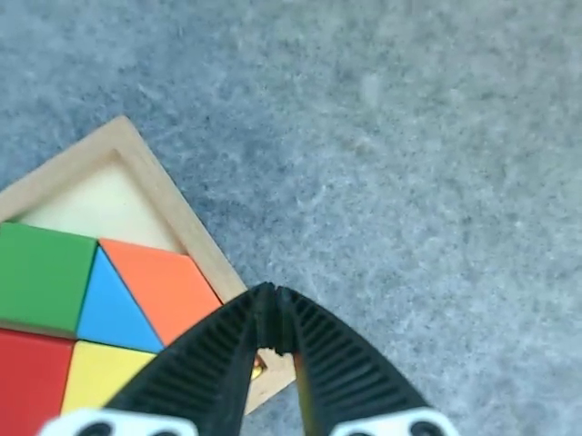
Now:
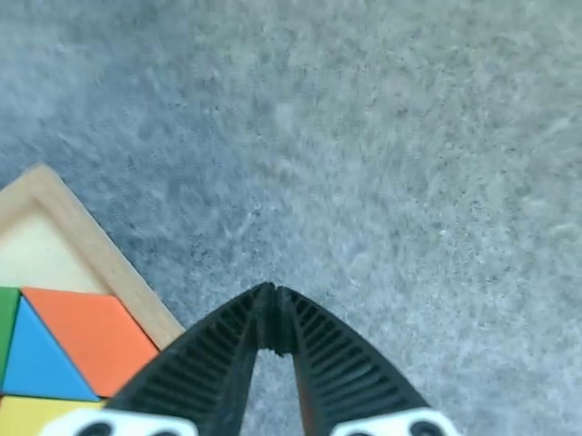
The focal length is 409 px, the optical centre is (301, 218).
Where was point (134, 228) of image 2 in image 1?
[207, 189]
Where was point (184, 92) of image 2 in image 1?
[266, 53]
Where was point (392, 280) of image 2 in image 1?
[460, 267]
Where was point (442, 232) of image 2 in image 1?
[517, 224]
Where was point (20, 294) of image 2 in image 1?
[97, 245]
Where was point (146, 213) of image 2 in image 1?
[221, 175]
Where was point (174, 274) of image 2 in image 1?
[244, 239]
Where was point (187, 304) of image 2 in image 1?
[255, 269]
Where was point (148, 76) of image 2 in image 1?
[231, 33]
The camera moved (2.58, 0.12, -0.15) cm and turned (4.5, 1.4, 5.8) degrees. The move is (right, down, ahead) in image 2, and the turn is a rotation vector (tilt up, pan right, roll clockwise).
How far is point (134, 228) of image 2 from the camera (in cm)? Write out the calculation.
Same point in image 1: (207, 189)
Lens distortion: small
Without the rotation = (207, 189) rotated by (-4.5, -1.4, -5.8) degrees = (196, 231)
Parallax in x = 196 - 134 = 62 px
Pixels from centre = 196 - 301 = -105 px
Depth = (focal length * move right - pixels from centre * move ahead) / parallax = (409 * 2.58 - (-105) * (-0.15)) / 62 = (1055.22 - 15.75) / 62 = 1039.47 / 62 = 16.8 cm
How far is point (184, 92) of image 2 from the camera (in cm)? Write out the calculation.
Same point in image 1: (266, 53)
Lens distortion: small
Without the rotation = (266, 53) rotated by (-4.5, -1.4, -5.8) degrees = (243, 94)
Parallax in x = 243 - 184 = 59 px
Pixels from centre = 243 - 301 = -58 px
Depth = (focal length * move right - pixels from centre * move ahead) / parallax = (409 * 2.58 - (-58) * (-0.15)) / 59 = (1055.22 - 8.7) / 59 = 1046.52 / 59 = 17.7 cm
